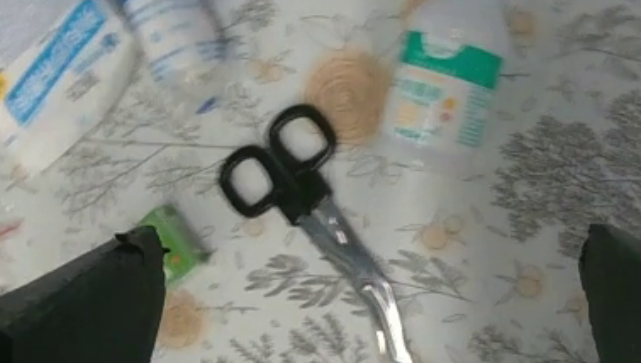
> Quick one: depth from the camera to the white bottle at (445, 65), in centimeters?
Approx. 29.4 centimeters.
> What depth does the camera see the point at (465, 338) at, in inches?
Approx. 13.5 inches.
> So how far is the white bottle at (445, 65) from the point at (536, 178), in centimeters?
Approx. 7.6 centimeters.
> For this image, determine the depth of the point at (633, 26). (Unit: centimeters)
Approx. 31.5 centimeters.
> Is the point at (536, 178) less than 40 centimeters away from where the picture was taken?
Yes.
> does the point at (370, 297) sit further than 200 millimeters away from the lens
Yes.
